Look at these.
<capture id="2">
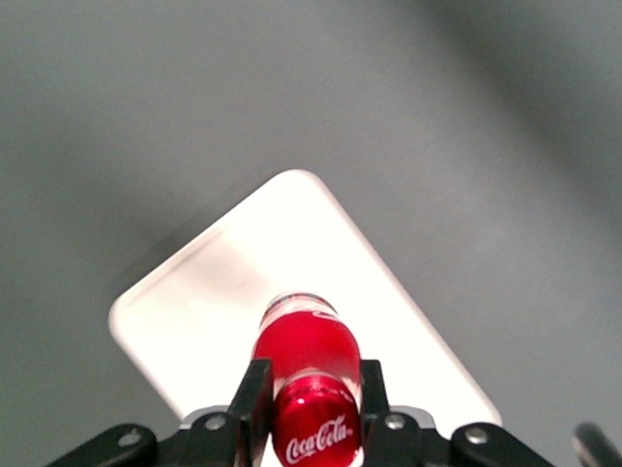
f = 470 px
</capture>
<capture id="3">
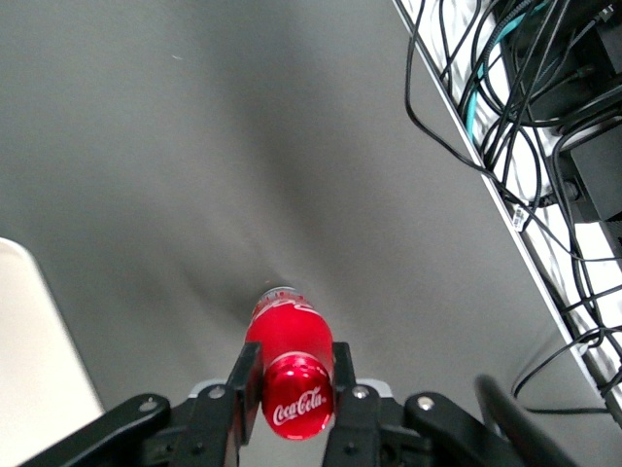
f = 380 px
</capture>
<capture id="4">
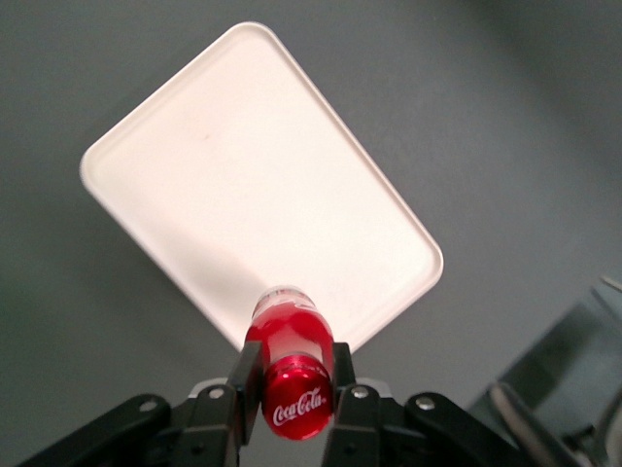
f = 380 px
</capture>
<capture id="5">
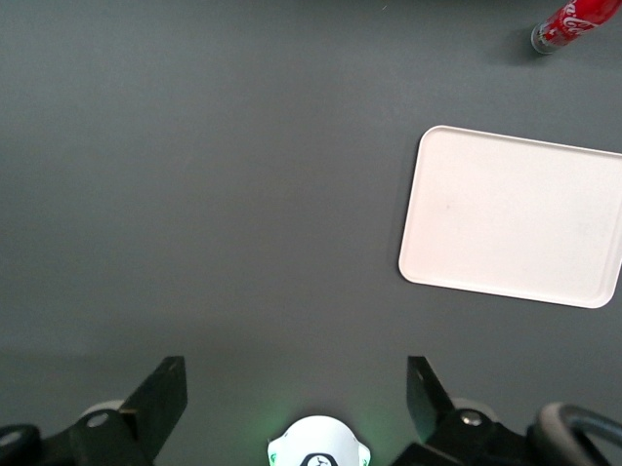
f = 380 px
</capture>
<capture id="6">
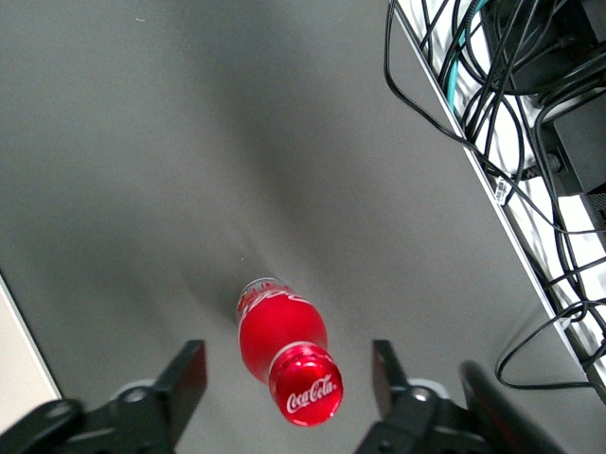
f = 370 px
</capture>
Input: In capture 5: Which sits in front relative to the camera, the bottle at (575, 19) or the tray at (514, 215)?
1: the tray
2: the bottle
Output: 2
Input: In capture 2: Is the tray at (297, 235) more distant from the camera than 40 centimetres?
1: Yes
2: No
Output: 1
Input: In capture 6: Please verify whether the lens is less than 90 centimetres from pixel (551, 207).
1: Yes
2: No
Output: 1
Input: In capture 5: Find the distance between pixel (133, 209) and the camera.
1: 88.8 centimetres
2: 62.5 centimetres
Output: 2
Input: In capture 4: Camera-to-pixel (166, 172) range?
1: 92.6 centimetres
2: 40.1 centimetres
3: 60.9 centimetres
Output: 2
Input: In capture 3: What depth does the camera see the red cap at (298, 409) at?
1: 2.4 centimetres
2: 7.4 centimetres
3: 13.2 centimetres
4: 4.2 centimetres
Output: 3
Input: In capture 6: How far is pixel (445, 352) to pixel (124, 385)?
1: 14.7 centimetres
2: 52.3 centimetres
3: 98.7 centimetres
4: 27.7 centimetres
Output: 4
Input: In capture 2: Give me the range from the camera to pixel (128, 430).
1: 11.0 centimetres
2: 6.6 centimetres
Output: 1
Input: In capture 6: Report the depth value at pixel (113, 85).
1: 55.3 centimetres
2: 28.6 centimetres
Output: 2
